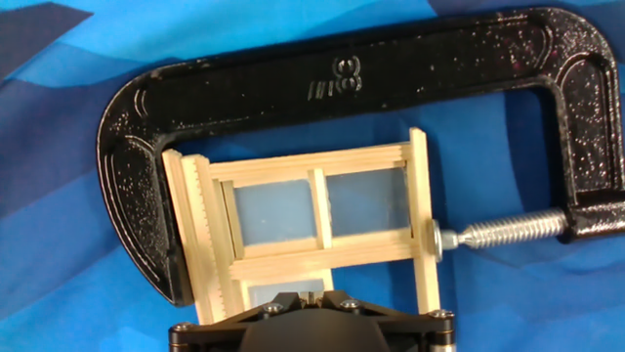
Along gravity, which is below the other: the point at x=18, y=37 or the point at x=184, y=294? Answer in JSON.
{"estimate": "point at x=18, y=37"}
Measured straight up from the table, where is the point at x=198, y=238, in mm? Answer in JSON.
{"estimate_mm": 22}
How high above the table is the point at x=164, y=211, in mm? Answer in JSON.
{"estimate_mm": 24}
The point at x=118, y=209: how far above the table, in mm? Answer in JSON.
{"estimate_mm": 18}
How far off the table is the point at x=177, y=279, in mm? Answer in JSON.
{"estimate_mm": 33}
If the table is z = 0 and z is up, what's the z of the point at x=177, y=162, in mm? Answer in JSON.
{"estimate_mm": 22}
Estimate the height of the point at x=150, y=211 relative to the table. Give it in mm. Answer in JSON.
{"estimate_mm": 19}
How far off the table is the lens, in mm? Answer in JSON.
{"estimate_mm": 265}
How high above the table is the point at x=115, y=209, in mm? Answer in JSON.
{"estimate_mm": 19}
